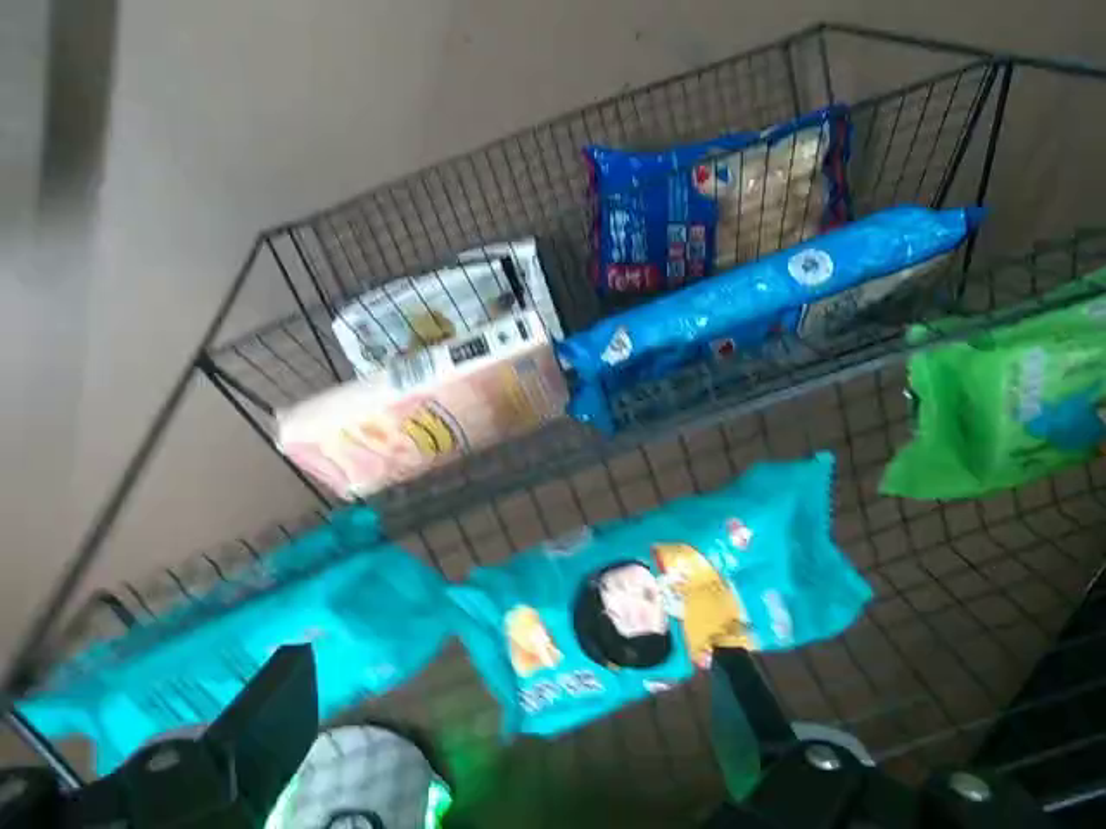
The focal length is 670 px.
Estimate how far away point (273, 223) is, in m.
0.501
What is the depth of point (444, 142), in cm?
48.7
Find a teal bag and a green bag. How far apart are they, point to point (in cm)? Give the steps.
Teal bag: pixel (600, 617), depth ~ 19.1 cm
Green bag: pixel (1011, 396), depth ~ 17.3 cm
Gap in the image plane ~ 12.3 cm
Depth gap = 19.1 - 17.3 = 1.8 cm
Total distance = sqrt(gap in the image plane**2 + depth gap**2) = sqrt(12.3**2 + 1.8**2) = 12.4 cm
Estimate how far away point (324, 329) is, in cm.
52.4
